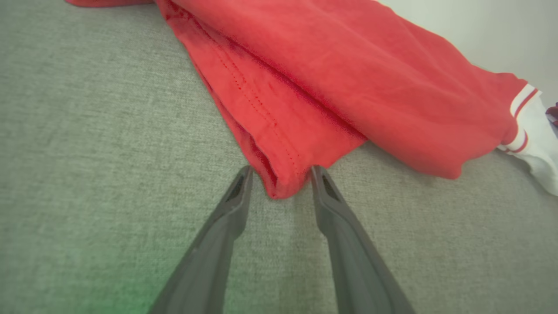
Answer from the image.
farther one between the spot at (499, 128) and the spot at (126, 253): the spot at (499, 128)
